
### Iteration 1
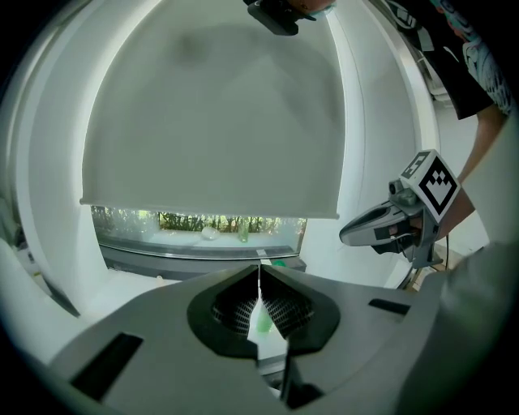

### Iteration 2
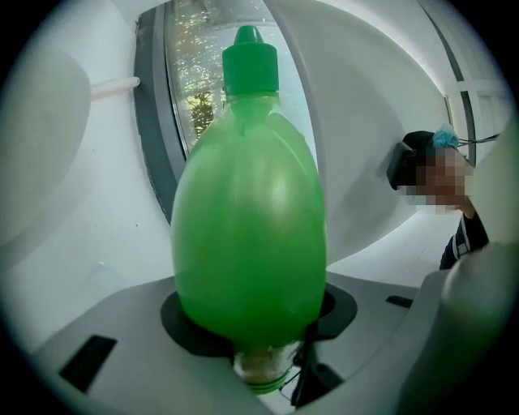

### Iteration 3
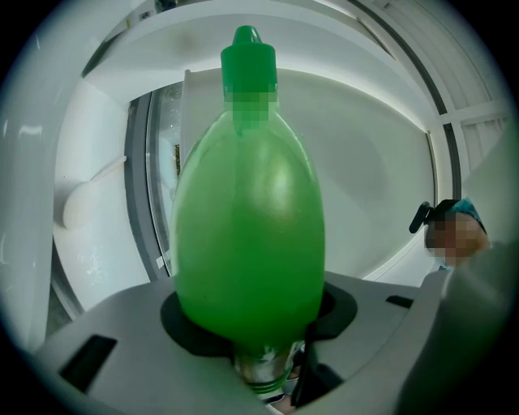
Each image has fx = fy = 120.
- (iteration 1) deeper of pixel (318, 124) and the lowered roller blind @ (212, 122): Pixel (318, 124).
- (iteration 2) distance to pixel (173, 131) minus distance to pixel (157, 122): 36 mm.
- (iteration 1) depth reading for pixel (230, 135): 235 mm.
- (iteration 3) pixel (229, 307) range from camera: 48 mm.
